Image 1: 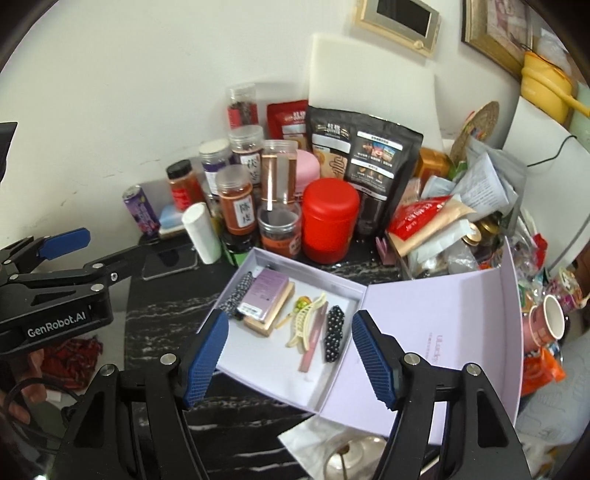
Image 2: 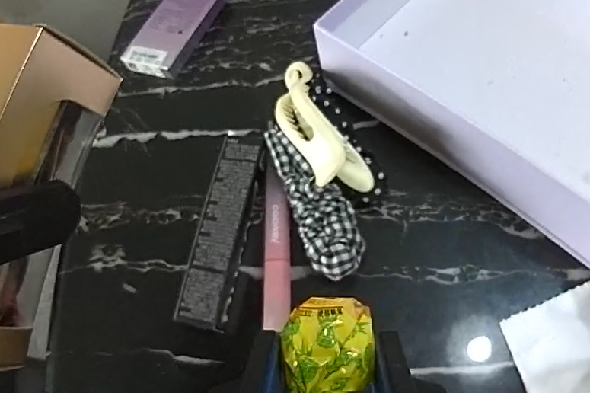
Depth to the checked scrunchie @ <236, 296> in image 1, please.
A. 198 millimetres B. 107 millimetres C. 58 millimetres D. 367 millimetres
D
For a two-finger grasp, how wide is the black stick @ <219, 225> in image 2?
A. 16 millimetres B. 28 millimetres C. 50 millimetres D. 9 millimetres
B
